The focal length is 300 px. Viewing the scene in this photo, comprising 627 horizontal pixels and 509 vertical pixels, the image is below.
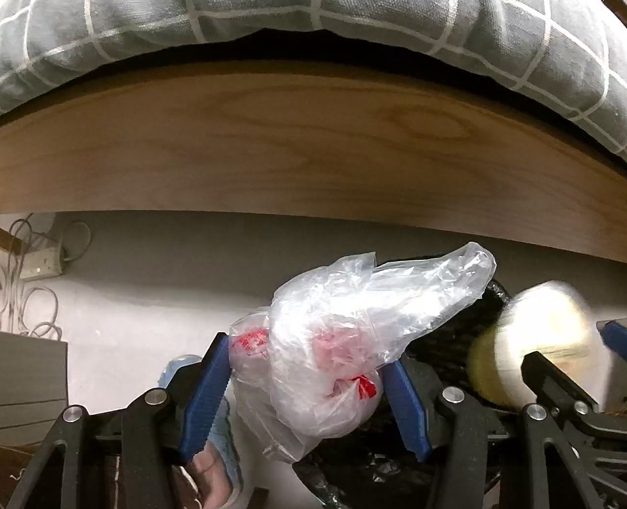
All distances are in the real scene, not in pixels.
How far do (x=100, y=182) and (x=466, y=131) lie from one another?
0.974 feet

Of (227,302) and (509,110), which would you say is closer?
(509,110)

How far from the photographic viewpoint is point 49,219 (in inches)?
20.54

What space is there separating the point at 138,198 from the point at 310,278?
240mm

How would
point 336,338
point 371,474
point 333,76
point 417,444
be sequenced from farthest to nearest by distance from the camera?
point 371,474, point 333,76, point 336,338, point 417,444

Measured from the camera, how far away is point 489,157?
0.574ft

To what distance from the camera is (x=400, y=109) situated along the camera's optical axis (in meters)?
0.149

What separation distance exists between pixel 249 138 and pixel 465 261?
0.490 ft

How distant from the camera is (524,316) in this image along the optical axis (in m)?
0.144

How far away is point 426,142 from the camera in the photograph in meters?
0.173

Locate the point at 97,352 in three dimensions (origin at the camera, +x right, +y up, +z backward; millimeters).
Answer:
(-420, -187, -452)

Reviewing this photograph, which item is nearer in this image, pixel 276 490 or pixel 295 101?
pixel 295 101

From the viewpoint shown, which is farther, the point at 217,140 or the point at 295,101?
the point at 217,140

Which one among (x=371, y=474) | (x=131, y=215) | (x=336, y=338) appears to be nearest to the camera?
(x=336, y=338)

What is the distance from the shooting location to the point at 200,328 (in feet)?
1.588

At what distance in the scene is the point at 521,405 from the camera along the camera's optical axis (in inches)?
4.67

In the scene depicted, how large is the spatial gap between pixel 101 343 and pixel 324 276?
22.54 inches

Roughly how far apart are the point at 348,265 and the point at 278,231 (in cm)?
45.4

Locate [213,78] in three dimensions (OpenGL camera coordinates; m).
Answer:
(-0.051, 0.092, -0.131)

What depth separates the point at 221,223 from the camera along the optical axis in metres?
0.542

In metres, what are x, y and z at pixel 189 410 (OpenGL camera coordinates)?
(-0.033, -0.041, -0.068)

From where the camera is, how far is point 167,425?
0.062 metres

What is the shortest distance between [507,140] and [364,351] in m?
0.166
